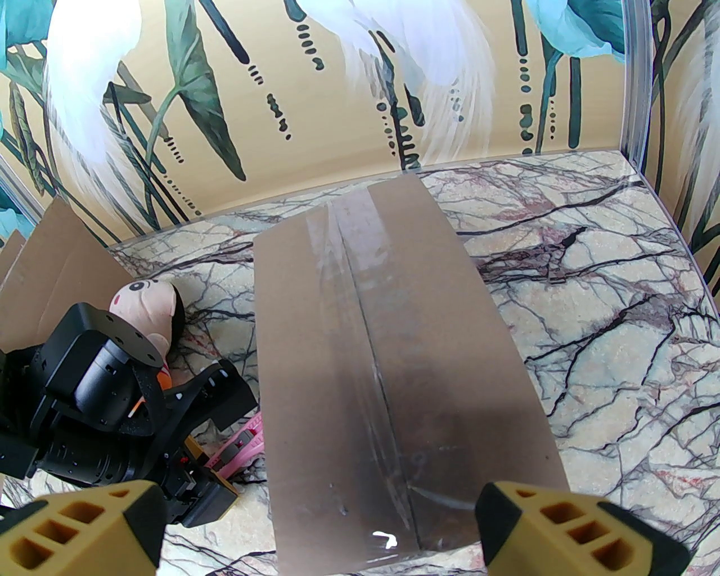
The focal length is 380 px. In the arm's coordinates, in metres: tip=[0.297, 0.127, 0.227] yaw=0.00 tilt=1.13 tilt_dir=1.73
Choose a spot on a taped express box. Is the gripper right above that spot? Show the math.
Taped express box: at (388, 338)
Where the gripper would land: (382, 496)
Error right in the image ≈ 0.008 m
Error up in the image ≈ 0.079 m
Image right, in the arm's axes = (cos(yaw), sin(yaw)) = (cos(0.00), sin(0.00)) = (1.000, 0.000)
Image up, in the arm's axes = (-sin(yaw), cos(yaw)) = (0.000, 1.000)
Move = error right · image right + error up · image up = 0.008 · (1.000, 0.000) + 0.079 · (0.000, 1.000) = (0.008, 0.079) m
Target = tip + move = (0.297, 0.127) + (0.008, 0.079) = (0.305, 0.206) m
Distance to move = √(0.008² + 0.079²) = 0.079 m
Lined up (within 0.02 m)? 0.079 ≥ 0.02, so no
